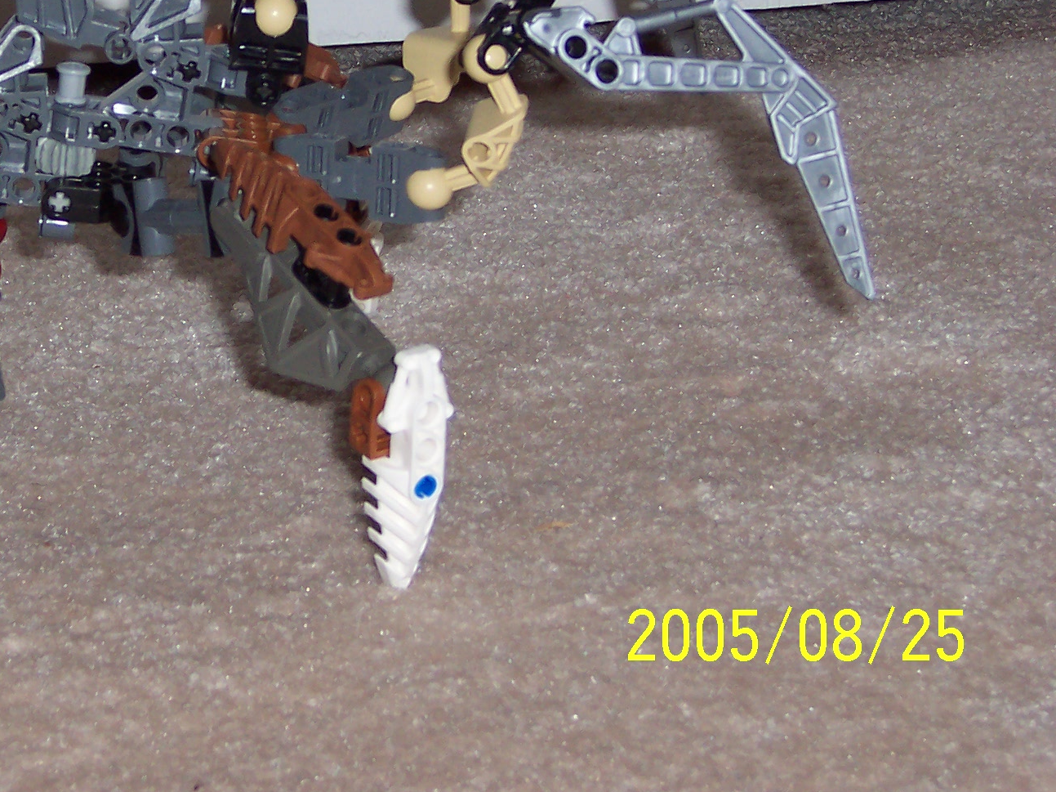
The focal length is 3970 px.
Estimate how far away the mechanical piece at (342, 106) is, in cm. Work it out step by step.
Edges: (272, 112), (412, 73)
Actual size ≈ 3.2 cm
Size in pixels = √((412 − 272)² + (112 − 73)²) = 145 px
Distance = focal length × actual size ÷ size in pixels = 3970 × 3.2 ÷ 145 = 87.6 cm
